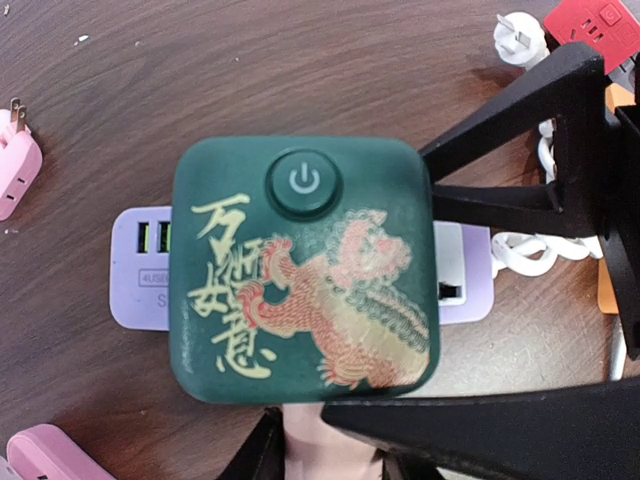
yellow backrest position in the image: Not found
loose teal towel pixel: Not visible
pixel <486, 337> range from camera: 15.7 centimetres
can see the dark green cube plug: Yes
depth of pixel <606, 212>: 8.4 centimetres
